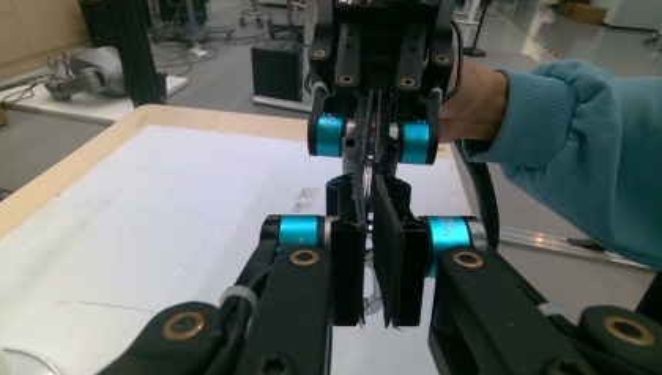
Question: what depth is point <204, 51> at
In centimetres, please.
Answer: Roughly 312.2 cm

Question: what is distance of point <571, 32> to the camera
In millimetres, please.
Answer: Roughly 3922 mm

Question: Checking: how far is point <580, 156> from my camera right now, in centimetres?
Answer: Roughly 24.2 cm

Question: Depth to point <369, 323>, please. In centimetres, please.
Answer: Roughly 30.6 cm

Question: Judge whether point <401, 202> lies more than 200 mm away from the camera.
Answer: No

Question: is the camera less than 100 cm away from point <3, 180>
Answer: No

